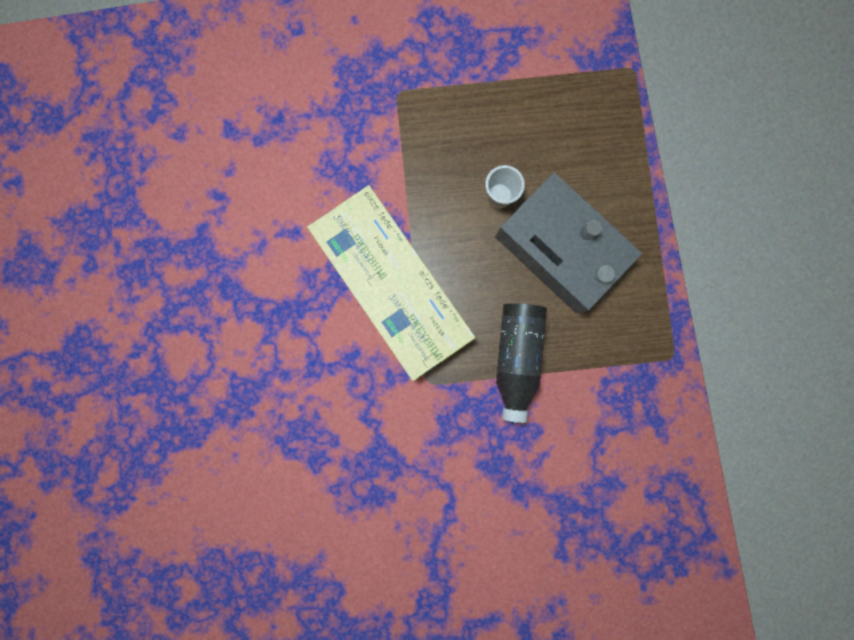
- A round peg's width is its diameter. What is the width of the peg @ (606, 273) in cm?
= 2
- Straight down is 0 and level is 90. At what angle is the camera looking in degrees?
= 4
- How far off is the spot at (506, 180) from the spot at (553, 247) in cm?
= 11
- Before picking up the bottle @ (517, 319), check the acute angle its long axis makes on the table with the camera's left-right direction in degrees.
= 84
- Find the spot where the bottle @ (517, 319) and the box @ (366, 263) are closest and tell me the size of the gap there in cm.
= 3
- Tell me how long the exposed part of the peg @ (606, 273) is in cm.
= 1
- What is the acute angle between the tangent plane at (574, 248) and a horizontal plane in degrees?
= 0
